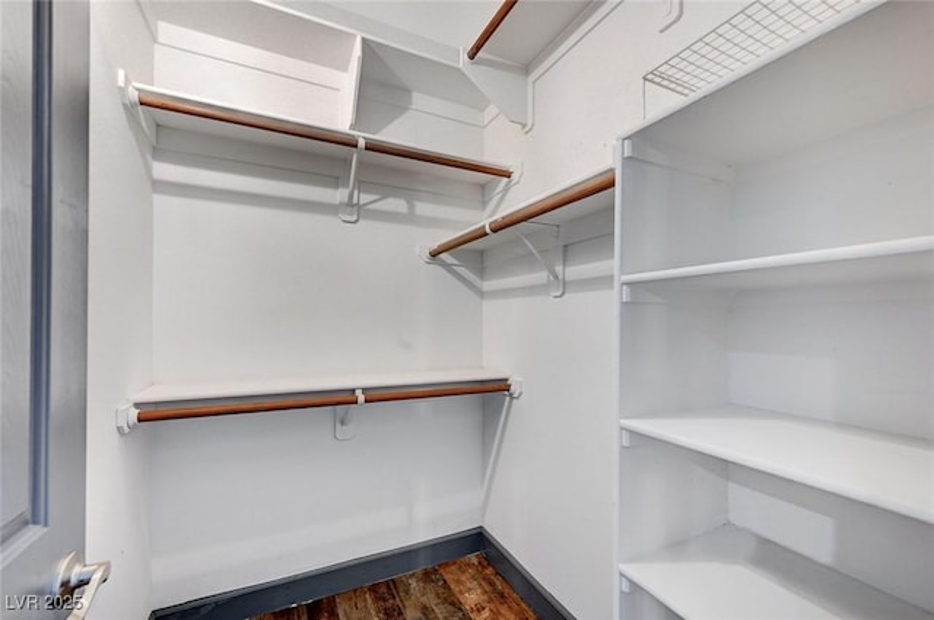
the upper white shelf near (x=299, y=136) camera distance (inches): 64.3
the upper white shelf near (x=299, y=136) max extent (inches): 52.0
